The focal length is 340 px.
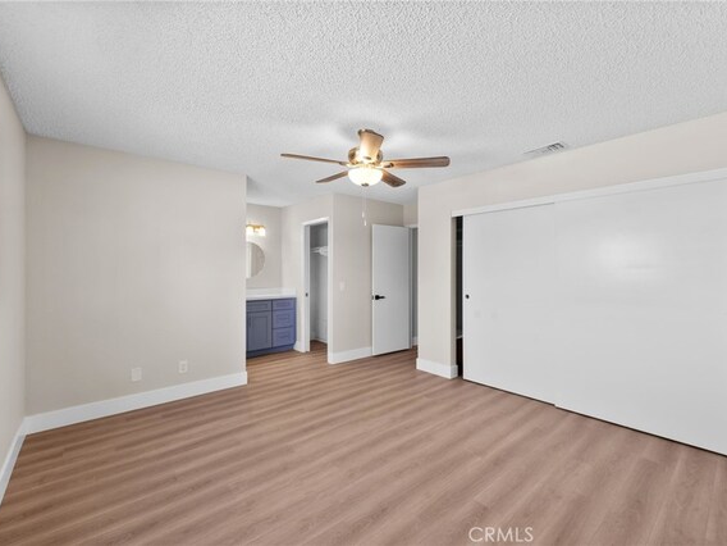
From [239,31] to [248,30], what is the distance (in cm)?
5

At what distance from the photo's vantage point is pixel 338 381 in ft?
13.0

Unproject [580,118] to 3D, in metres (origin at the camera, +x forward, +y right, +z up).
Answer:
(2.45, 1.59, 1.13)

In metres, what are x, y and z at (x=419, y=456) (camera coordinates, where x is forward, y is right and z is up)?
(2.35, 0.39, -1.27)

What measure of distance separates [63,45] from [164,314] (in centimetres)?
236

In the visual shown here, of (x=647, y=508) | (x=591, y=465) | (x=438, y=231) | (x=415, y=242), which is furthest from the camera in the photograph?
(x=415, y=242)

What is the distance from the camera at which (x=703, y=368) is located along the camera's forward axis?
2414 mm

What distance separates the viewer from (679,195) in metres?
2.50

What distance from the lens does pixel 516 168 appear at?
11.4 feet

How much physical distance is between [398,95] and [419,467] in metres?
2.40

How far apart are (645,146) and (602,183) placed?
1.24ft

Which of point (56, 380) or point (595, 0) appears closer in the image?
point (595, 0)

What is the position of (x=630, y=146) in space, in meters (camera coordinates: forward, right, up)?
(2.73, 2.18, 1.03)

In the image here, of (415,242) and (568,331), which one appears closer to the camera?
(568,331)

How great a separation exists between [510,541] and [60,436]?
327cm

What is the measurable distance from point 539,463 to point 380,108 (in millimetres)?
2616

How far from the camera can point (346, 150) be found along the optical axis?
306cm

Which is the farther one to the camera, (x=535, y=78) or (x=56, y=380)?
(x=56, y=380)

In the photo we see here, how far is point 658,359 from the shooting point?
2605 millimetres

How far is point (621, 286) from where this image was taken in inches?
109

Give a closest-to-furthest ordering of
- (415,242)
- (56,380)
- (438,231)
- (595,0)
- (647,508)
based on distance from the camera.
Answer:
1. (595,0)
2. (647,508)
3. (56,380)
4. (438,231)
5. (415,242)

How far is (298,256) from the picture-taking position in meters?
5.56

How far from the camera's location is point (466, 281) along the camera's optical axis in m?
4.01
